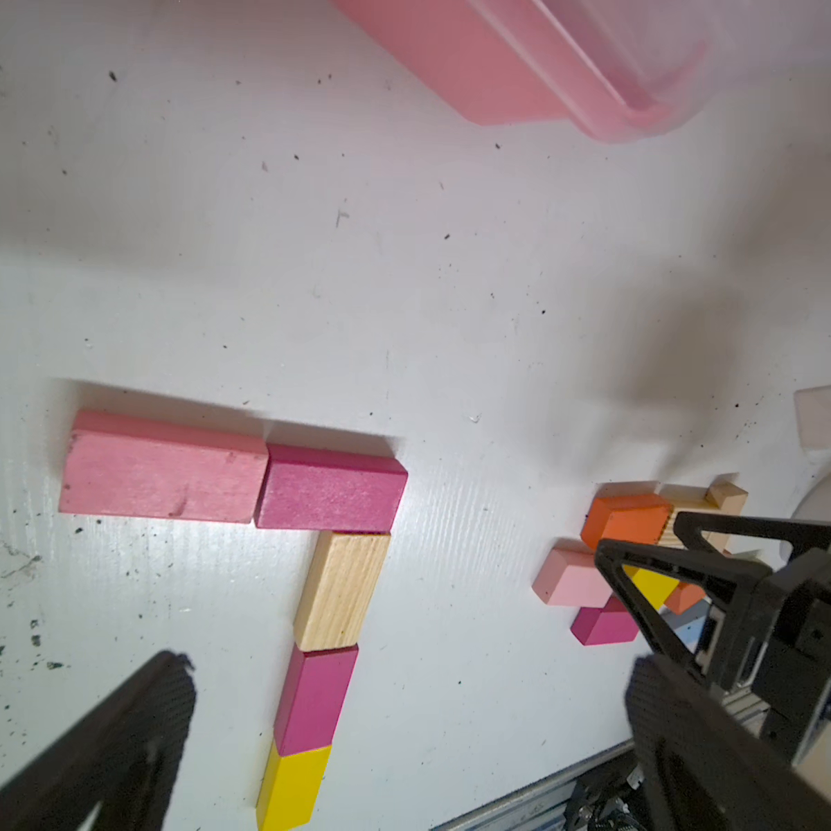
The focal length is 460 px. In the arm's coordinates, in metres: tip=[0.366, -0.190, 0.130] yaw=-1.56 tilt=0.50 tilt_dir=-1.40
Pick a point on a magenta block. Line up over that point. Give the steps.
Magenta block: pixel (325, 489)
Going straight down, the gripper lands at: (288, 464)
Offset right in the image ≈ 0.013 m
Offset up in the image ≈ -0.014 m
Image right, in the arm's axes = (cos(yaw), sin(yaw)) = (cos(-1.56), sin(-1.56)) = (0.011, -1.000)
Image up, in the arm's axes = (-sin(yaw), cos(yaw)) = (1.000, 0.011)
Move = offset right × image right + offset up × image up = 0.013 × (0.011, -1.000) + (-0.014) × (1.000, 0.011) = (-0.014, -0.013) m
Target = tip + move = (0.366, -0.190) + (-0.014, -0.013) = (0.352, -0.203) m
Distance to move = √((-0.014)² + (-0.013)²) = 0.019 m
Lined up already (within 0.02 m)? 0.019 < 0.02, so yes
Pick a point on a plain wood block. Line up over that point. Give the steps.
Plain wood block: pixel (348, 555)
Going straight down, the gripper lands at: (288, 464)
Offset right in the image ≈ 0.021 m
Offset up in the image ≈ -0.050 m
Image right, in the arm's axes = (cos(yaw), sin(yaw)) = (cos(-1.56), sin(-1.56)) = (0.011, -1.000)
Image up, in the arm's axes = (-sin(yaw), cos(yaw)) = (1.000, 0.011)
Move = offset right × image right + offset up × image up = 0.021 × (0.011, -1.000) + (-0.050) × (1.000, 0.011) = (-0.050, -0.022) m
Target = tip + move = (0.366, -0.190) + (-0.050, -0.022) = (0.316, -0.212) m
Distance to move = √((-0.050)² + (-0.022)²) = 0.055 m
Lined up already (within 0.02 m)? 0.055 ≥ 0.02, so no
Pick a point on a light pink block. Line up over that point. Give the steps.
Light pink block: pixel (570, 581)
Going straight down, the gripper lands at: (288, 464)
Offset right in the image ≈ 0.162 m
Offset up in the image ≈ -0.118 m
Image right, in the arm's axes = (cos(yaw), sin(yaw)) = (cos(-1.56), sin(-1.56)) = (0.011, -1.000)
Image up, in the arm's axes = (-sin(yaw), cos(yaw)) = (1.000, 0.011)
Move = offset right × image right + offset up × image up = 0.162 × (0.011, -1.000) + (-0.118) × (1.000, 0.011) = (-0.116, -0.163) m
Target = tip + move = (0.366, -0.190) + (-0.116, -0.163) = (0.250, -0.353) m
Distance to move = √((-0.116)² + (-0.163)²) = 0.200 m
Lined up already (within 0.02 m)? 0.200 ≥ 0.02, so no
